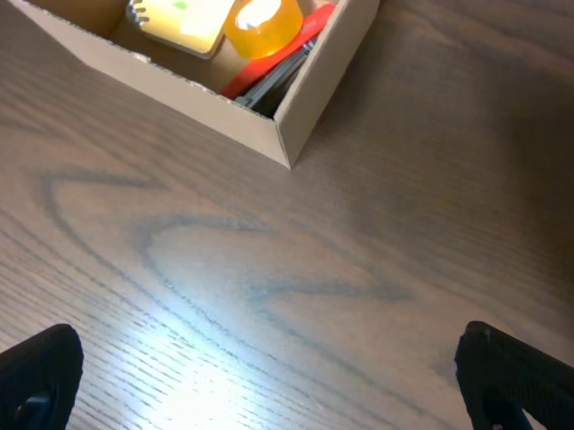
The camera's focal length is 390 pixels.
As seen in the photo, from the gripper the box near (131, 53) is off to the left.
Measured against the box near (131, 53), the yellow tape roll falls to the right in the image.
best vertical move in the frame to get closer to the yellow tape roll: up
